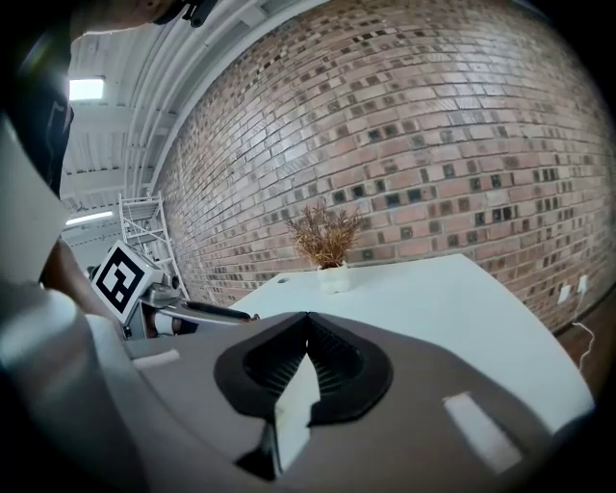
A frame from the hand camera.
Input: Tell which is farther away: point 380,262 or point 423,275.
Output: Point 380,262
